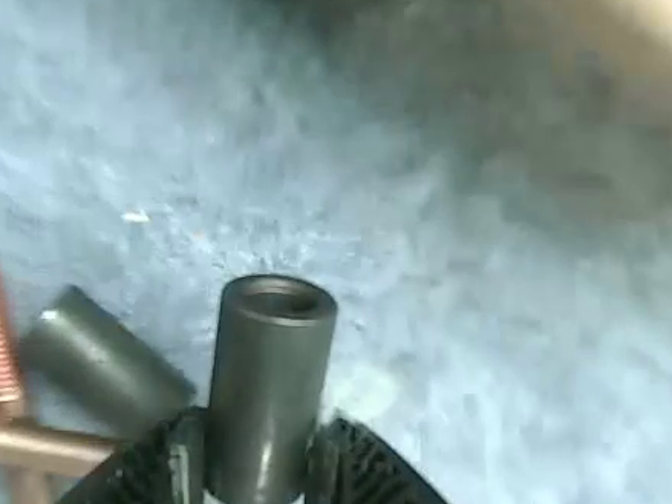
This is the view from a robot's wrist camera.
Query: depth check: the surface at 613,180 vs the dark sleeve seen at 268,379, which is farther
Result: The surface at 613,180.
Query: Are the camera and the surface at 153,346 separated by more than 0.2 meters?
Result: No
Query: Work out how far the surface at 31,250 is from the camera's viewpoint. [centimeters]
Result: Around 14 centimeters.
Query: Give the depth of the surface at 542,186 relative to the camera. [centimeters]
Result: The surface at 542,186 sits about 14 centimeters away.
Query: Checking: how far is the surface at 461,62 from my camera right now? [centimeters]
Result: Its depth is about 13 centimeters.
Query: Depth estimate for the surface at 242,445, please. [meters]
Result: Roughly 0.11 meters.
